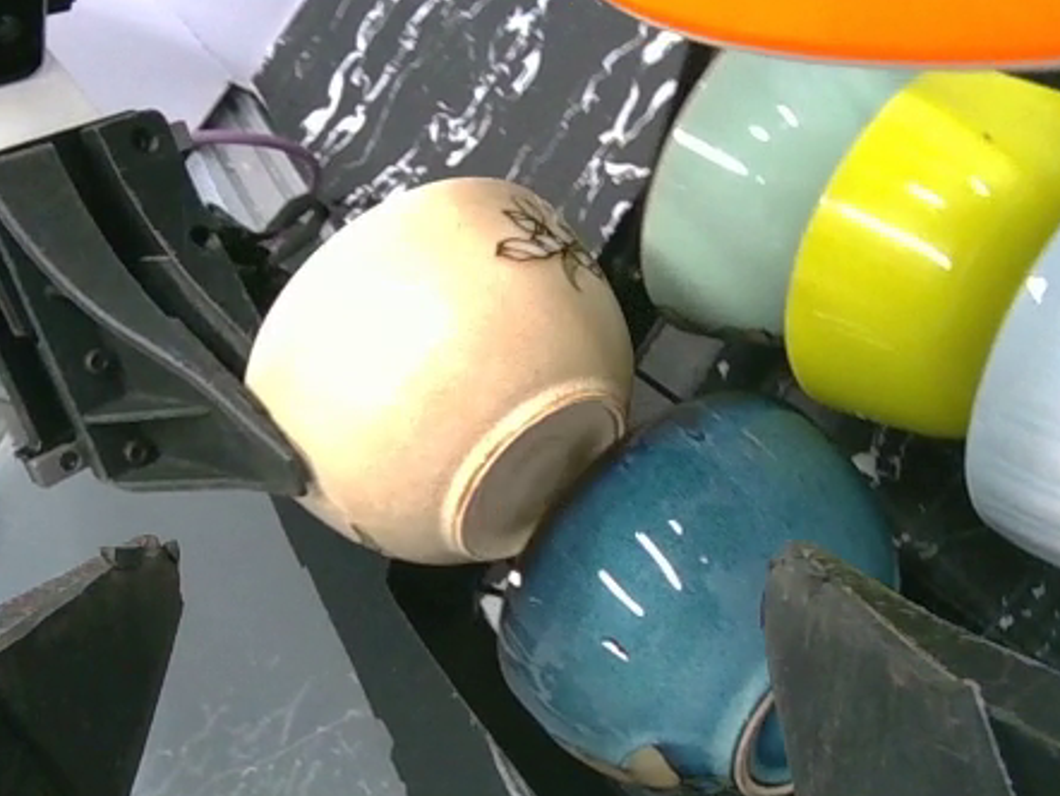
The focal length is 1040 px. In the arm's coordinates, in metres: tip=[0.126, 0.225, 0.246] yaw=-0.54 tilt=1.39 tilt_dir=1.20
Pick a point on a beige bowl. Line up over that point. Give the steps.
Beige bowl: at (442, 365)
Spot straight below the gripper: (1004, 747)
Offset right in the image ≈ -0.060 m
Offset up in the image ≈ 0.078 m
Image right, in the arm's axes = (cos(yaw), sin(yaw)) = (cos(-0.54), sin(-0.54)) = (0.858, -0.514)
Image up, in the arm's axes = (-sin(yaw), cos(yaw)) = (0.514, 0.858)
Move = offset right * image right + offset up * image up = -0.060 * (0.858, -0.514) + 0.078 * (0.514, 0.858) = (-0.011, 0.098) m
Goal = tip + move = (0.126, 0.225) + (-0.011, 0.098) = (0.115, 0.323) m
Distance to move = sqrt((-0.011)^2 + 0.098^2) = 0.099 m
Lined up already (within 0.02 m)? 0.099 >= 0.02, so no
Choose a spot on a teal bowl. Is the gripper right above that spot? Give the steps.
Teal bowl: at (773, 118)
Spot straight below the gripper: (1004, 747)
Offset right in the image ≈ 0.008 m (measured in the arm's xy plane; from this camera angle, the point appears left of the landing spot)
Offset up in the image ≈ 0.158 m
Image right, in the arm's axes = (cos(yaw), sin(yaw)) = (cos(-0.54), sin(-0.54)) = (0.858, -0.514)
Image up, in the arm's axes = (-sin(yaw), cos(yaw)) = (0.514, 0.858)
Move = offset right * image right + offset up * image up = 0.008 * (0.858, -0.514) + 0.158 * (0.514, 0.858) = (0.088, 0.131) m
Goal = tip + move = (0.126, 0.225) + (0.088, 0.131) = (0.214, 0.356) m
Distance to move = sqrt(0.088^2 + 0.131^2) = 0.158 m
Lined up (within 0.02 m)? 0.158 >= 0.02, so no
